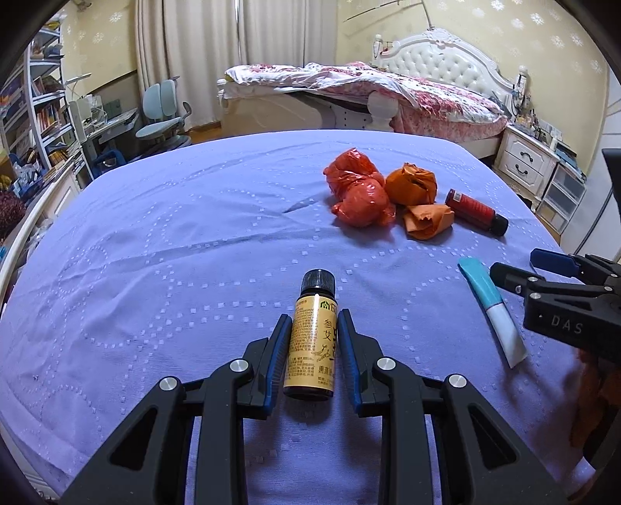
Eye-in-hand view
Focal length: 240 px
Prompt: I want to know how far the point at x=144, y=328 is from the camera.
1. 488 mm
2. 246 mm
3. 970 mm
4. 124 mm
Response: 4

Prompt: How far into the scene is the point at x=163, y=167, counting from the camera?
1. 88 mm
2. 294 mm
3. 161 mm
Response: 2

Prompt: Please report the distance between the lens and the point at x=220, y=177.
1. 253 mm
2. 66 mm
3. 129 mm
Response: 1

Prompt: How far are the point at x=252, y=103 and the point at x=255, y=265 from each other?
1. 1536 mm
2. 2733 mm
Response: 1

Prompt: Find the distance between the point at x=354, y=151 and the camera.
1. 101 mm
2. 189 mm
Response: 2

Prompt: How much further from the lens than the point at x=255, y=265 is the point at x=273, y=127?
1. 644 mm
2. 1003 mm
Response: 2

